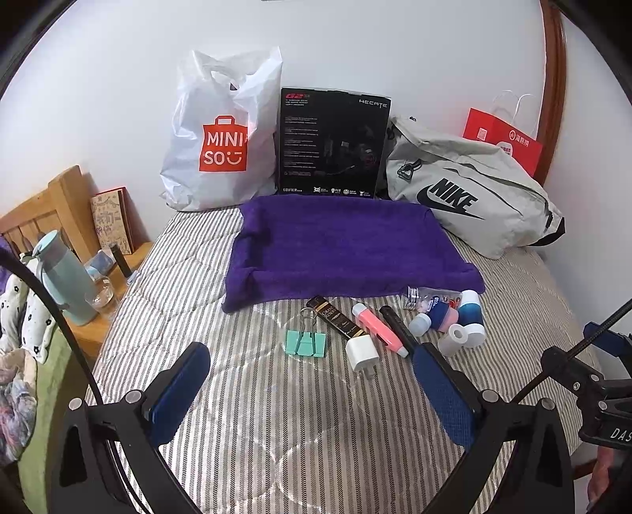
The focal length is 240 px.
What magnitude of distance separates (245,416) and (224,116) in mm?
426

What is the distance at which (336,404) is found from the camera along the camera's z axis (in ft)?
0.698

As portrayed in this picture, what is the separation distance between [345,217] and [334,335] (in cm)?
24.7

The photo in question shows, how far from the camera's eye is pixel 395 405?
8.33 inches

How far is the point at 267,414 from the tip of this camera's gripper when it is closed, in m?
0.129

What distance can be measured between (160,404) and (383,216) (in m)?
0.456

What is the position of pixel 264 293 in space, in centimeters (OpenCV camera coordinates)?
(-6.0, 2.3, 29.6)

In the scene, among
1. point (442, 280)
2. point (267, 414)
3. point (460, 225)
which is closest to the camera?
point (267, 414)

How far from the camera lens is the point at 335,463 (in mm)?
169

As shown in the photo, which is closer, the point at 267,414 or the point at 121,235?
the point at 267,414

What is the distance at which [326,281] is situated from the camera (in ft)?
0.960

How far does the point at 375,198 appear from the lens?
0.542m

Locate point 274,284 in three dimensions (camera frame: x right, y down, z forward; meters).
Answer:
(-0.046, 0.012, 0.291)

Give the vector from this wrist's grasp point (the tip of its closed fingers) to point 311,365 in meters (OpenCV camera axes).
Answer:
(-0.001, 0.062, 0.114)

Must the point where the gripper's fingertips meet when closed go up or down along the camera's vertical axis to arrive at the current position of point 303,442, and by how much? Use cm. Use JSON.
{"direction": "down", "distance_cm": 11.8}

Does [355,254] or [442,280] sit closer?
[442,280]

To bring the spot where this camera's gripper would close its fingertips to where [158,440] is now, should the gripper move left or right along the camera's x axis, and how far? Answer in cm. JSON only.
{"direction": "left", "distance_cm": 5.0}

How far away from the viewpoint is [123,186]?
532 mm

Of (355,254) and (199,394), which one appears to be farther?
(355,254)

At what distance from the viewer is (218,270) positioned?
33.9cm

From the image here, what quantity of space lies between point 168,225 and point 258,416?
0.395m

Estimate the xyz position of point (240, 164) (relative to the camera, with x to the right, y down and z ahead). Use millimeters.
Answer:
(-127, -193, 382)

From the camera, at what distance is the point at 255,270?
0.285 m

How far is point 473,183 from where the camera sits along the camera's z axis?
1.204ft

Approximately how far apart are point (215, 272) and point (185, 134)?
271 millimetres

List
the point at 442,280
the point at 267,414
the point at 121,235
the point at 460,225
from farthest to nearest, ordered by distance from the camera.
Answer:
the point at 121,235 > the point at 460,225 > the point at 442,280 > the point at 267,414

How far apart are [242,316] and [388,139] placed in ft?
1.465
